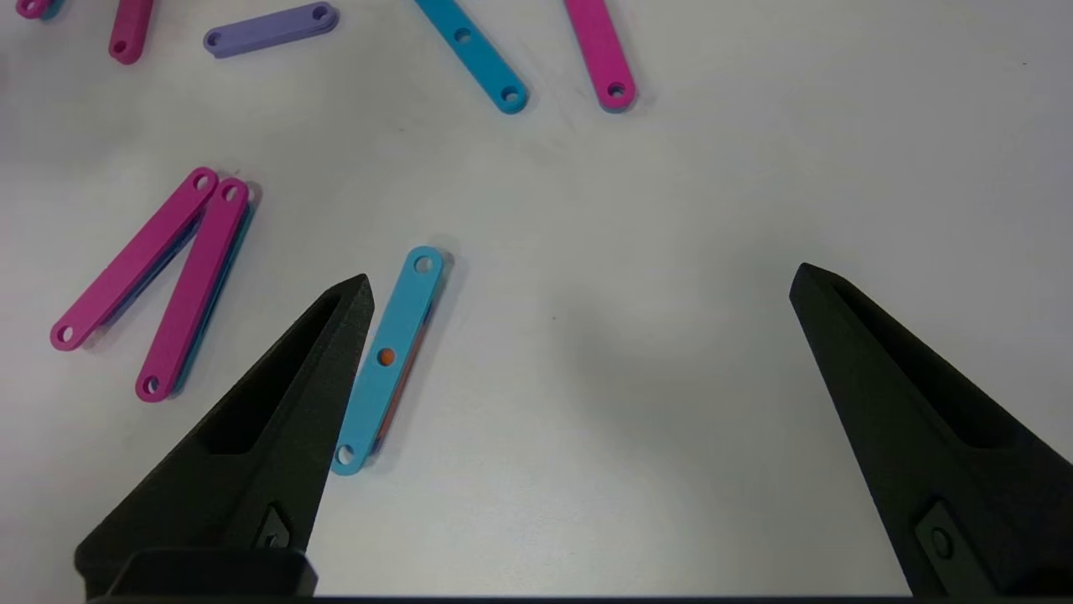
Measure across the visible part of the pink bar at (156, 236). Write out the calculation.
Physical span ≈ 13.0 cm
Endpoints: (57, 348), (214, 173)
Span in the image = √((214 - 57)² + (348 - 173)²) = 235 px
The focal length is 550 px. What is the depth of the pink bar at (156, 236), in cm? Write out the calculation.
Distance = focal length × physical span / span in the image = 550 × 13.0 / 235 = 30.4 cm
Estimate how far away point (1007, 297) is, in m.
0.246
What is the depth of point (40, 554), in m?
0.285
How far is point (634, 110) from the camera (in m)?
0.294
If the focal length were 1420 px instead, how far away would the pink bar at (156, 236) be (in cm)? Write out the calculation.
Distance = focal length × physical span / span in the image = 1420 × 13.0 / 235 = 78.6 cm
